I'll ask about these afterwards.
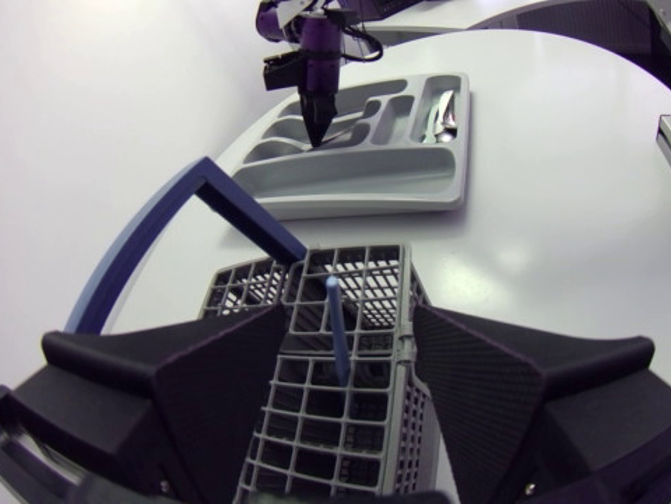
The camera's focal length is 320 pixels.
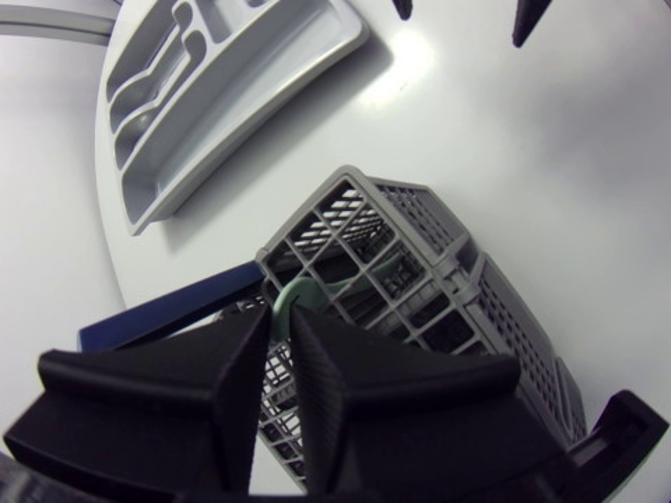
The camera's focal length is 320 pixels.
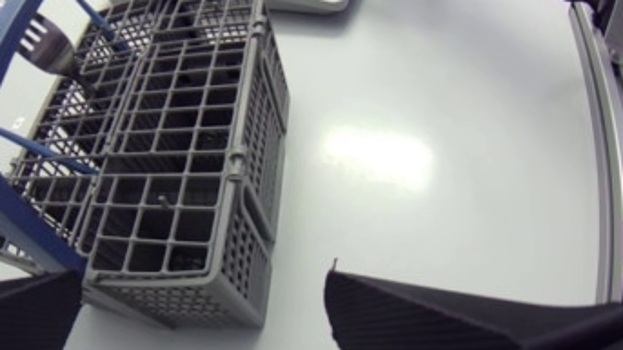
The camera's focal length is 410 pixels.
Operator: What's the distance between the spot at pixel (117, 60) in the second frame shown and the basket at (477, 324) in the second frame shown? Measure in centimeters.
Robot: 54.1 centimetres
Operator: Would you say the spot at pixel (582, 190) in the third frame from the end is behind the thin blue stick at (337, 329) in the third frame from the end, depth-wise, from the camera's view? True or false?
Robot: True
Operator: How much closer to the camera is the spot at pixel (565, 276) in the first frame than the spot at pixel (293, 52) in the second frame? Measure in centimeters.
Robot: 3.3 centimetres
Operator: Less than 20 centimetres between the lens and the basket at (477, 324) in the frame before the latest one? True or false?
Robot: True
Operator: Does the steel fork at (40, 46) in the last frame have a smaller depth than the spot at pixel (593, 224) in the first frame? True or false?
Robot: True
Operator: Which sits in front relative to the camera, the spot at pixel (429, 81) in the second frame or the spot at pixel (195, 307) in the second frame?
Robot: The spot at pixel (195, 307) in the second frame
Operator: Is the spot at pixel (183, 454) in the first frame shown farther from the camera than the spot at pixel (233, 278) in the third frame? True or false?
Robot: False
